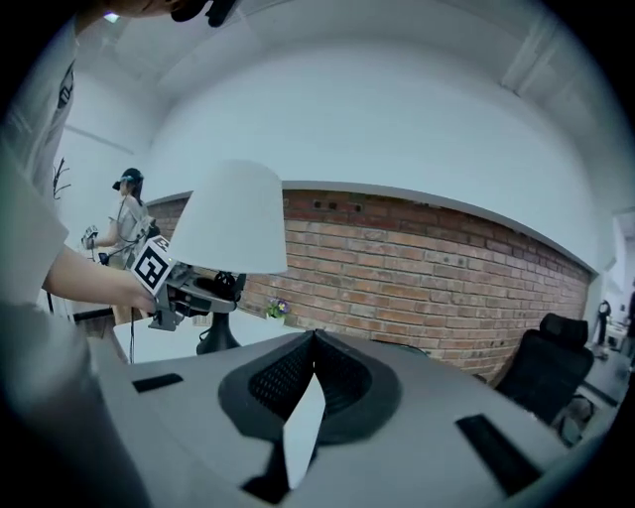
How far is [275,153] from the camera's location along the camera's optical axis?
60.6 cm

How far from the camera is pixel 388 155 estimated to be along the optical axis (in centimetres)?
50.2

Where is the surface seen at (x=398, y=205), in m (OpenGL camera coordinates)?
(0.366, 0.228, -0.620)

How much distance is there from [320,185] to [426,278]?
619 millimetres

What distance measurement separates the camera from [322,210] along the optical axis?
2.290ft

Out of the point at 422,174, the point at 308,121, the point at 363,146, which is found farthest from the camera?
the point at 308,121

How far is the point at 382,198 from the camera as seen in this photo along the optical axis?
63.6 cm

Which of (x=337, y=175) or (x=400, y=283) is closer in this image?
(x=337, y=175)

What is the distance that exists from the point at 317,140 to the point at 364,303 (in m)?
0.757

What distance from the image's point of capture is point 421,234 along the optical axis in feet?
1.957

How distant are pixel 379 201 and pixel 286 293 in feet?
2.059

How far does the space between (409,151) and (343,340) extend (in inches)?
28.10

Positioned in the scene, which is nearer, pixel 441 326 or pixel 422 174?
pixel 422 174

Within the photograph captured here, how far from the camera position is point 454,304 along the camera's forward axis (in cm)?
54.6

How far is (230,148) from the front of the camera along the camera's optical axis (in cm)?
67.1

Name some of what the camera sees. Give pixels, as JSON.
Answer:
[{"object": "lamp", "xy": [229, 218]}]

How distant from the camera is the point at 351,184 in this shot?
545 millimetres

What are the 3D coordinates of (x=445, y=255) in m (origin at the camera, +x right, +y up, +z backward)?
(0.586, 0.001, -0.566)
